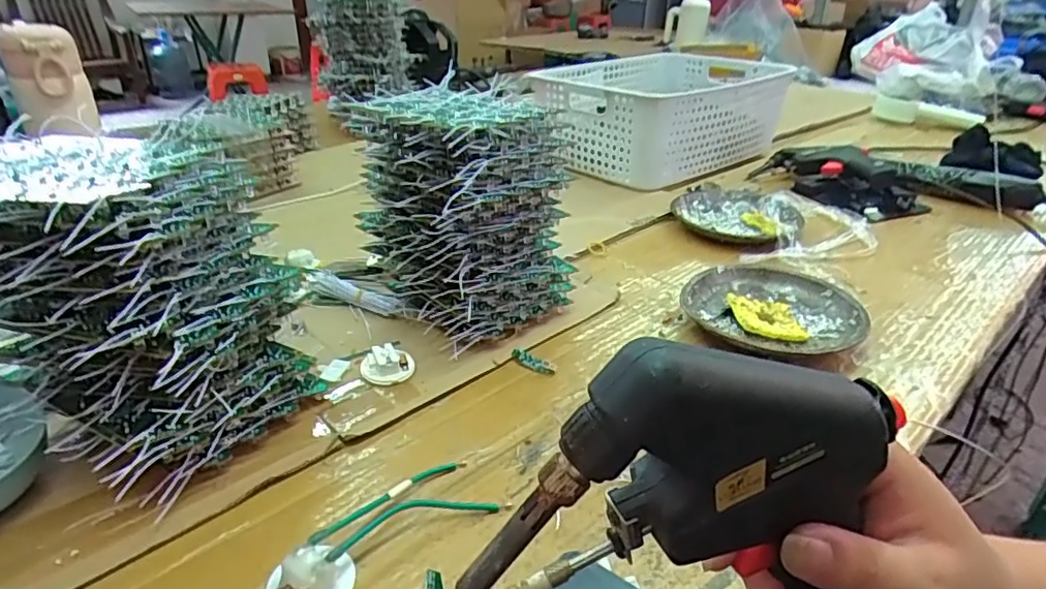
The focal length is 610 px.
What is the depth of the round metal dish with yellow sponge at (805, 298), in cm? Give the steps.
Edge pixels: (680, 292), (869, 332)
True size ≈ 17.2 cm
Size in pixels = √((869 − 680)² + (332 − 292)²) = 193 px
Depth = focal length × true size / size in pixels = 610 × 17.2 / 193 = 54.4 cm
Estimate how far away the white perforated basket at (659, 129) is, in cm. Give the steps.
Edge pixels: (534, 101), (794, 66)
True size ≈ 41.1 cm
Size in pixels = √((794 − 534)² + (101 − 66)²) = 262 px
Depth = focal length × true size / size in pixels = 610 × 41.1 / 262 = 95.7 cm
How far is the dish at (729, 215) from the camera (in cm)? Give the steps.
Edge pixels: (671, 210), (803, 220)
True size ≈ 16.3 cm
Size in pixels = √((803 − 671)² + (220 − 210)²) = 132 px
Depth = focal length × true size / size in pixels = 610 × 16.3 / 132 = 75.3 cm
